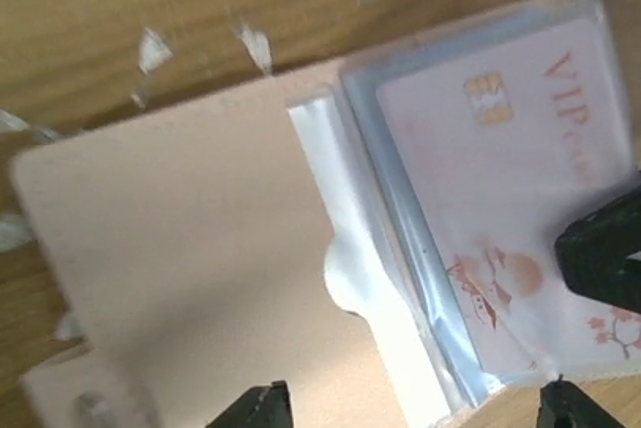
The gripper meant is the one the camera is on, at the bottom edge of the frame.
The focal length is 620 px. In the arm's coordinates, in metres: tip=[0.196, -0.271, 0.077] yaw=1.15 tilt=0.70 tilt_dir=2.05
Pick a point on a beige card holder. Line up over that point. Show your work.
Beige card holder: pixel (180, 220)
Where the gripper would land: (296, 365)
Error right in the picture ≈ -0.027 m
Error up in the picture ≈ 0.035 m
Picture right, in the arm's axes = (cos(yaw), sin(yaw)) = (cos(1.15), sin(1.15)) = (0.408, 0.913)
Picture up, in the arm's axes = (-sin(yaw), cos(yaw)) = (-0.913, 0.408)
Move = error right × picture right + error up × picture up = -0.027 × (0.408, 0.913) + 0.035 × (-0.913, 0.408) = (-0.043, -0.010) m
Goal = tip + move = (0.196, -0.271) + (-0.043, -0.010) = (0.153, -0.281) m
Distance to move = √((-0.043)² + (-0.010)²) = 0.044 m
Lined up already (within 0.02 m)? 0.044 ≥ 0.02, so no
